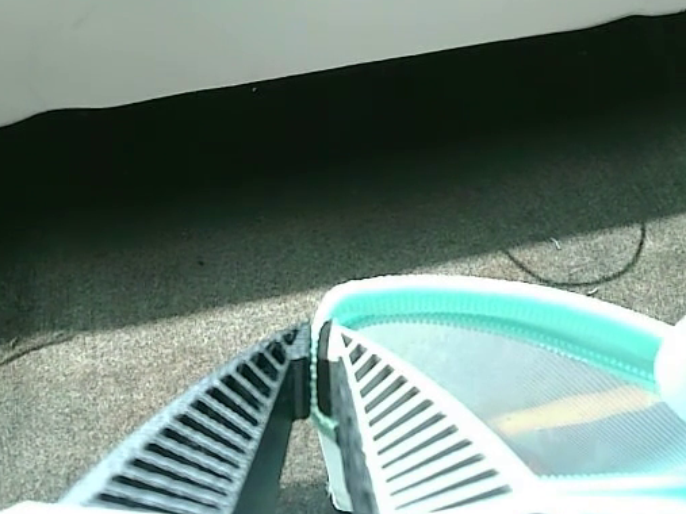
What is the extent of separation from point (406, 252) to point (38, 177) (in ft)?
0.676

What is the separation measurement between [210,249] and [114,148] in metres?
0.089

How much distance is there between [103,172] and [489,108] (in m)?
0.212

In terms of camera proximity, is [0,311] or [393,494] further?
[0,311]

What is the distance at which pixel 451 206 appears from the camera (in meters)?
0.305

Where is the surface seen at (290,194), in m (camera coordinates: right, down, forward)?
(-0.027, -0.033, 0.319)

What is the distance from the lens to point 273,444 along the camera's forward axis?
4.65 inches

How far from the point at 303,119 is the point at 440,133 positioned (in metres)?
0.076

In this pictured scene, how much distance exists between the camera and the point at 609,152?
1.008 ft

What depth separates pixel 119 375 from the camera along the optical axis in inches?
11.35

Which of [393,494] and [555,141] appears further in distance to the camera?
[555,141]

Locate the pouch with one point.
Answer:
(481,298)

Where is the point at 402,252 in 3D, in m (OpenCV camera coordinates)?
(0.029, -0.002, 0.297)

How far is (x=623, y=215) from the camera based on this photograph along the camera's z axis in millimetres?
291

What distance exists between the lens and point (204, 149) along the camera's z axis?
1.109 ft

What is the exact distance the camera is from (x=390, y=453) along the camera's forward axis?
4.06 inches

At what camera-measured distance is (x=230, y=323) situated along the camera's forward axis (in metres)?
0.292
